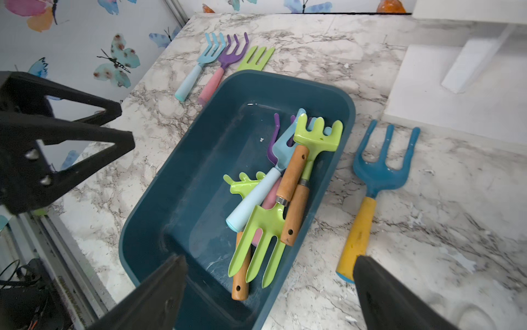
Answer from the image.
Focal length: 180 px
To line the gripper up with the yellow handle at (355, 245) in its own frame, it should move 11.0 centimetres to the right and 9.6 centimetres down.
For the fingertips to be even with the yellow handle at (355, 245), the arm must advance 9.9 centimetres.
